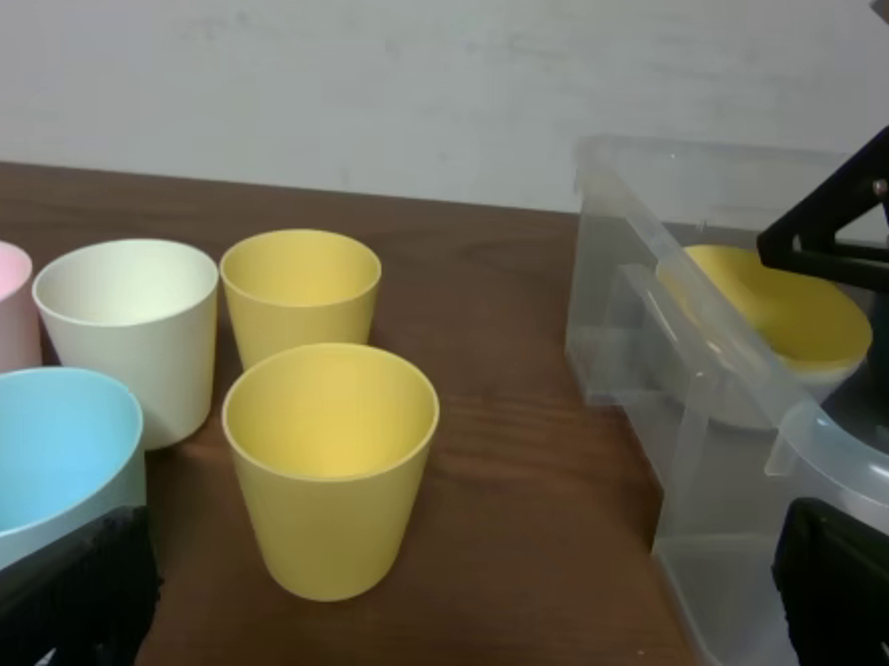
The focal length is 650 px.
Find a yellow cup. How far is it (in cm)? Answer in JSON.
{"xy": [332, 408], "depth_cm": 27.2}
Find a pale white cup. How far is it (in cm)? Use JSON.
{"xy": [125, 293], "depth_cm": 32.5}
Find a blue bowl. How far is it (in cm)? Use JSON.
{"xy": [11, 462], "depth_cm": 23.9}
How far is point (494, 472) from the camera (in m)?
0.331
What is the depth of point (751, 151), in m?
0.390
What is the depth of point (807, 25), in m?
0.529
